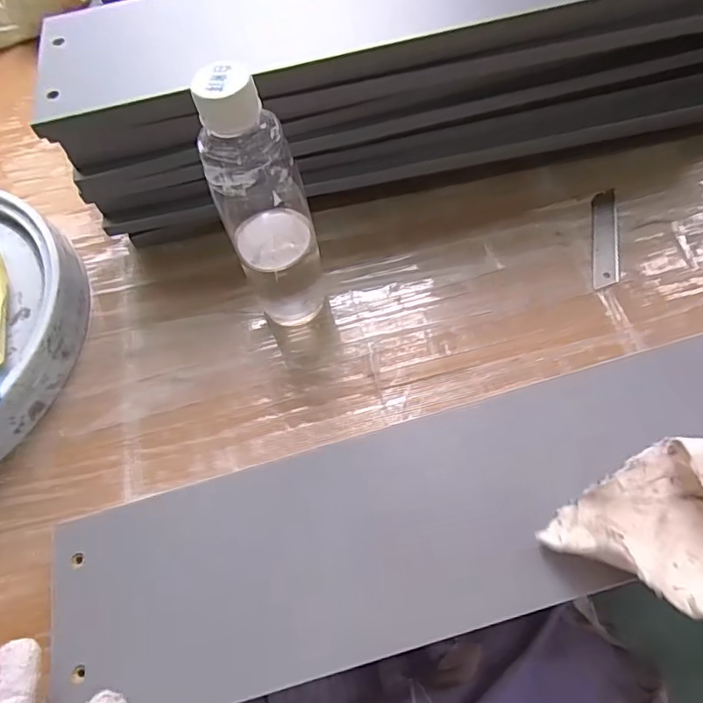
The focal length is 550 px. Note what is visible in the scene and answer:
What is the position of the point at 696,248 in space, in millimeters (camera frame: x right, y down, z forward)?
(268, -80, 425)

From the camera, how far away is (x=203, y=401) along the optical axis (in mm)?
401

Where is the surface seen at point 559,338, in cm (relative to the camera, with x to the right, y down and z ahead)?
(15.4, -0.9, 40.3)

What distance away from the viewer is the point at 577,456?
0.383 meters

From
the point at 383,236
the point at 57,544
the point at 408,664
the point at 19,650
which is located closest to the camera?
the point at 19,650

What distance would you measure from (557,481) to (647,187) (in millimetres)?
268

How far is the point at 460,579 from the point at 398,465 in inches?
3.48

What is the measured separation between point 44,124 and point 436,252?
0.302m

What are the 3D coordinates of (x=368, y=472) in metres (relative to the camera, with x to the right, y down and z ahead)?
(0.012, 0.086, 0.389)

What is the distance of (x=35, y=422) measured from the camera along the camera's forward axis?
0.404 metres

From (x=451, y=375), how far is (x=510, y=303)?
0.077m

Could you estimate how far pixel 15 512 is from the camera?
37.3 centimetres

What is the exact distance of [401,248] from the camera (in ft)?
1.502

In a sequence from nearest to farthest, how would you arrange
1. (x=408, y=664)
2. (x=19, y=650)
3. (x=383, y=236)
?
(x=19, y=650), (x=408, y=664), (x=383, y=236)

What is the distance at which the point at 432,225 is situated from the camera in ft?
1.530

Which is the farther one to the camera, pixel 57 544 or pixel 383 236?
pixel 383 236

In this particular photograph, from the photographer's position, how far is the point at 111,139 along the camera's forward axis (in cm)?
41.9

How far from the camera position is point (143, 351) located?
16.97 inches

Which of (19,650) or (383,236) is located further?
(383,236)

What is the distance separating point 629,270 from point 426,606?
0.292 m

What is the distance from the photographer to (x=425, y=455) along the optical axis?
0.396 metres

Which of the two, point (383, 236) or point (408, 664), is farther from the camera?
point (383, 236)

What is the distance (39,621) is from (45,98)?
13.62 inches
